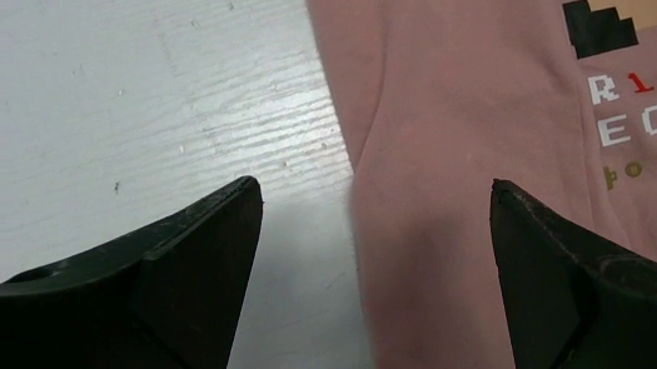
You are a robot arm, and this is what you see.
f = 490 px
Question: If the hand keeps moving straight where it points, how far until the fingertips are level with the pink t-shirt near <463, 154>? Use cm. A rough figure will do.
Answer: 5

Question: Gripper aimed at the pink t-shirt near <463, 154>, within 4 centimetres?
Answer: no

